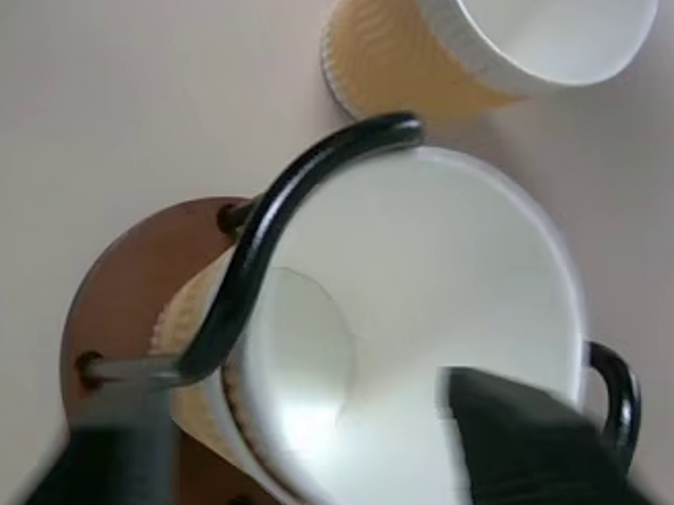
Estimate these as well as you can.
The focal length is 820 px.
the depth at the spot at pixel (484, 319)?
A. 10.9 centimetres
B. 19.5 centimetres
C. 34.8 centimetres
B
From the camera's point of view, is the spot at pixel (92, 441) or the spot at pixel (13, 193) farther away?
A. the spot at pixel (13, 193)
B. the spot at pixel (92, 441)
A
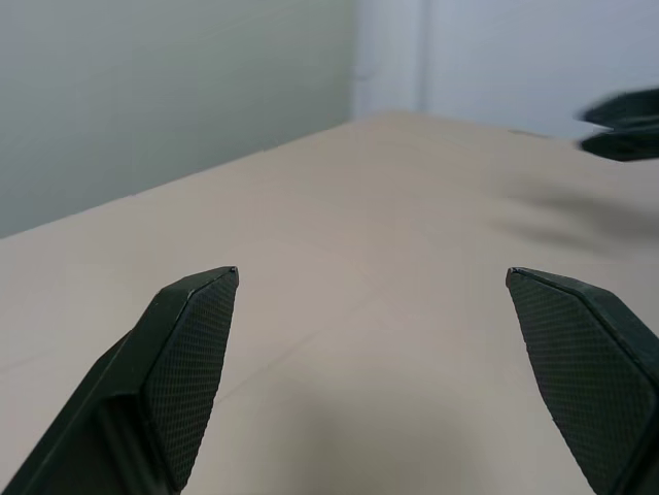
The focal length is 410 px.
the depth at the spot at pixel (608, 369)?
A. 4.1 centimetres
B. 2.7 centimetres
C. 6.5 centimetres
C
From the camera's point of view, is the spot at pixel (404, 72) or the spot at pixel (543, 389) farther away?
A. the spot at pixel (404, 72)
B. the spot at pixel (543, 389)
A
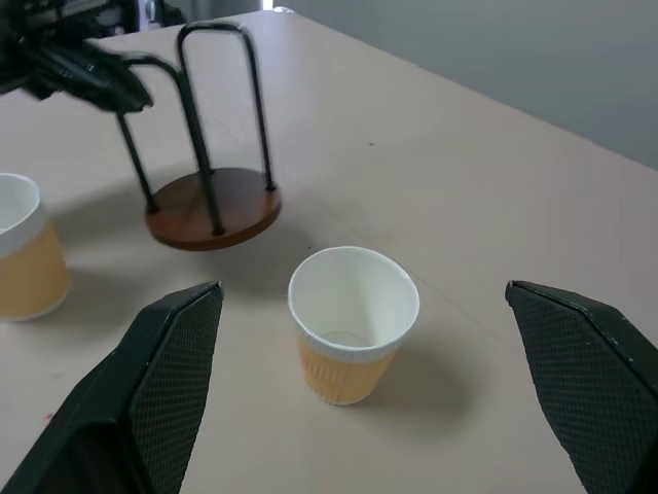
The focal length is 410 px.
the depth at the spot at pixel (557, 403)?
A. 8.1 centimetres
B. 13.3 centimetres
A
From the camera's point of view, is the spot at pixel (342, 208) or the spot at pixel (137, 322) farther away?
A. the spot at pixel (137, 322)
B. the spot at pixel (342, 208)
B
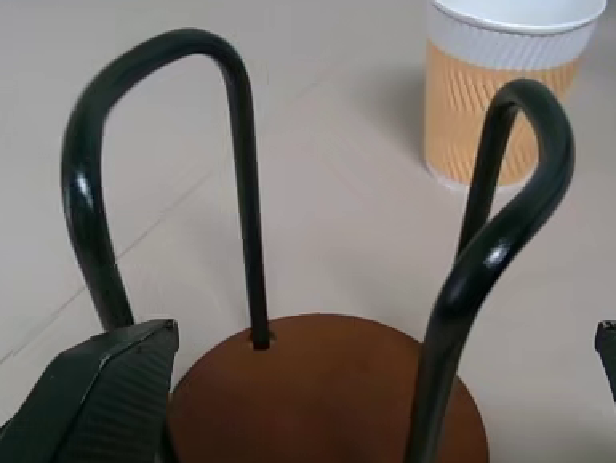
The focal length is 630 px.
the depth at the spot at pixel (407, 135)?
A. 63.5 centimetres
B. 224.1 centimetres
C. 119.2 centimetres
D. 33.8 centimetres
D
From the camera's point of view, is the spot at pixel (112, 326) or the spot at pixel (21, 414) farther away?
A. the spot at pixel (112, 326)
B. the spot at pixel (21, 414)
A
